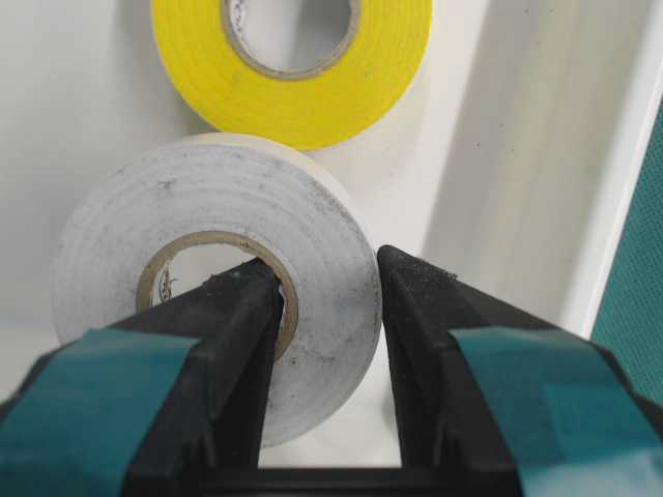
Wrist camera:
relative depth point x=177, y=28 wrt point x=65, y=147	-28 mm.
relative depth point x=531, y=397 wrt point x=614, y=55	-89 mm.
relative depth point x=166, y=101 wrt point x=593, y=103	32 mm.
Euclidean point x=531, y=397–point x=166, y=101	157 mm.
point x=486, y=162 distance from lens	201 mm.
